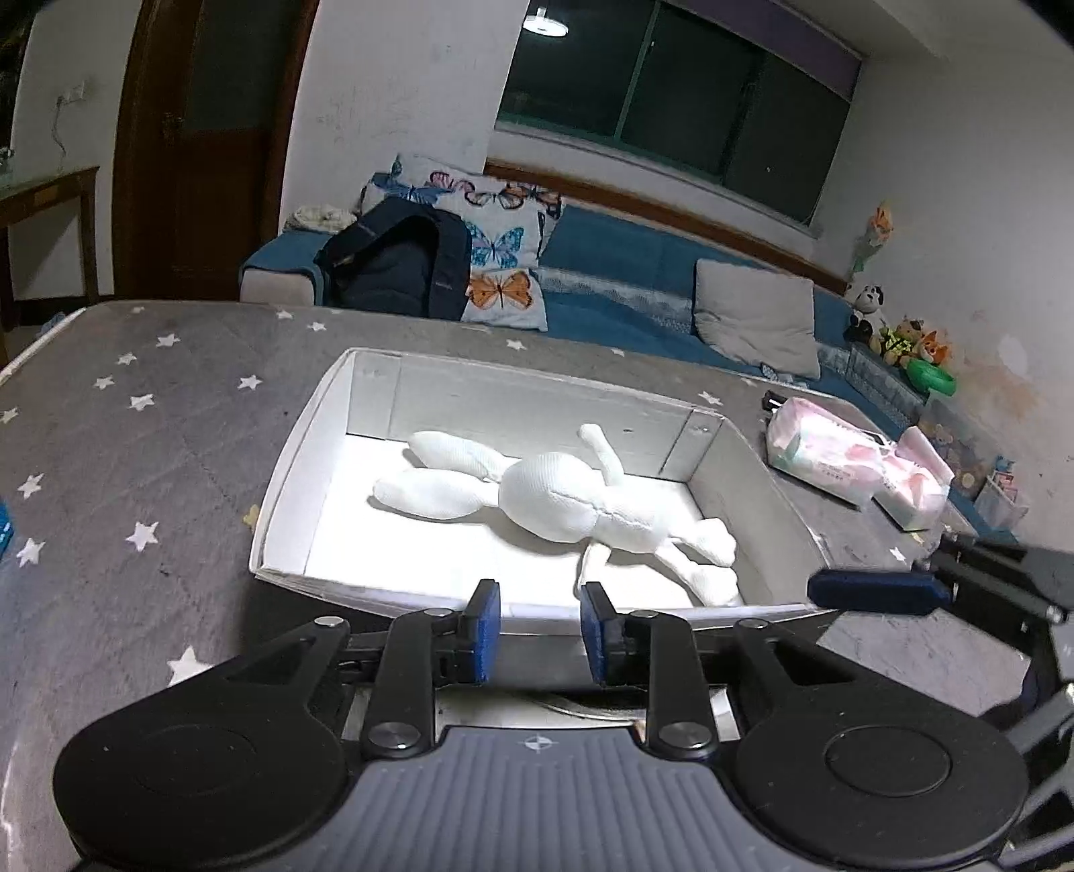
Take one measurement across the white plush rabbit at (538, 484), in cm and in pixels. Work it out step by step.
True size: about 22.3 cm
Endpoints: (414, 434), (732, 562)
Apparent size = sqrt((732 - 414)^2 + (562 - 434)^2) = 343 px
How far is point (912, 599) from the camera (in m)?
0.137
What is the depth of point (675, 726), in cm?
6.2
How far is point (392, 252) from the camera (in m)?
1.123
